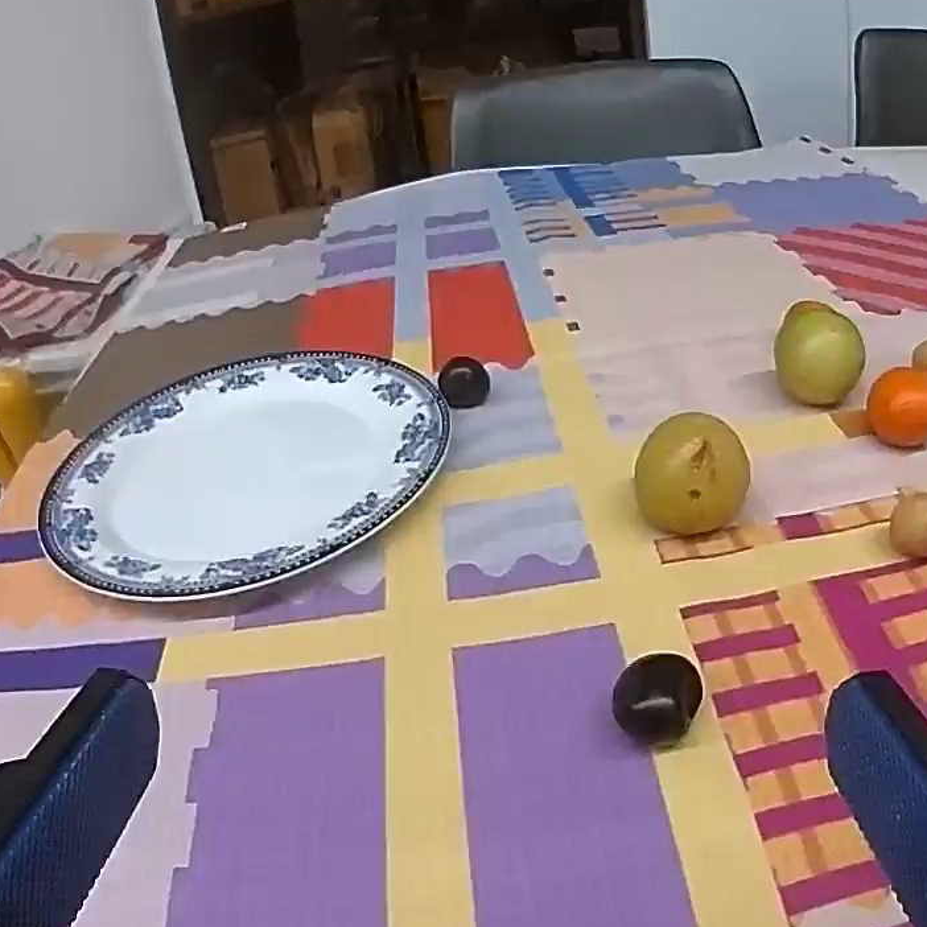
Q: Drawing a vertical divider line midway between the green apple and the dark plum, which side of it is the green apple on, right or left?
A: right
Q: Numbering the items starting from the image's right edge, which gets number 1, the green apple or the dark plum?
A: the green apple
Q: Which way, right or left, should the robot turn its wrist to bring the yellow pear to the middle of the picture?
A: right
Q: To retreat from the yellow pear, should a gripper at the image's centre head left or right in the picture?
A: left
